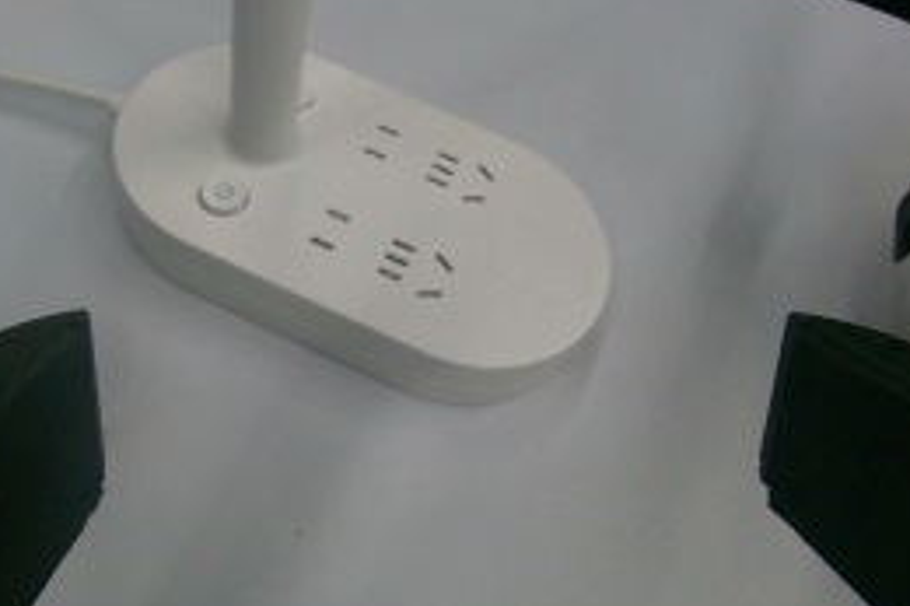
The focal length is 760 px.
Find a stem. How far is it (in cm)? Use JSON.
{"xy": [267, 15], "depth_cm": 21.0}
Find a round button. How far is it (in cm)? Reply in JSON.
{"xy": [218, 197], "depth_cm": 24.8}
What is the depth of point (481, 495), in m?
0.244
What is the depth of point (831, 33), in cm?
39.7
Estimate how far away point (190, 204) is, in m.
0.248
